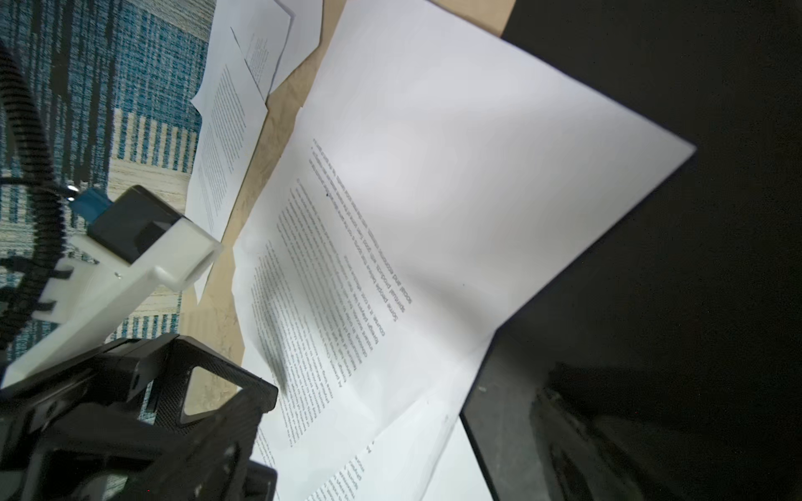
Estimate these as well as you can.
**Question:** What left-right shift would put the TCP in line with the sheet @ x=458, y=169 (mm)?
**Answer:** 29 right

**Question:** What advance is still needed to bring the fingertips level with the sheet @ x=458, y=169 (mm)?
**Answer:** 64

